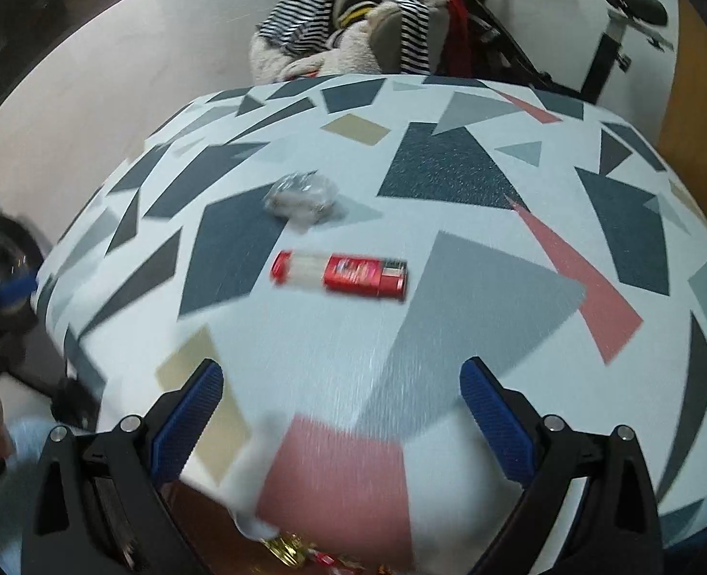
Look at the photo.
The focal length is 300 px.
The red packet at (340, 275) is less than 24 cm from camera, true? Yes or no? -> Yes
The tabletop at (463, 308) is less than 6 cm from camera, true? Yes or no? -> No
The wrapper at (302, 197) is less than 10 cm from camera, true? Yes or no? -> No
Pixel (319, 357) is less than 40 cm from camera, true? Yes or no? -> Yes
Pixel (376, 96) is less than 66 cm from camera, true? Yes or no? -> Yes
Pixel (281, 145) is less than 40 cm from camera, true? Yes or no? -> Yes
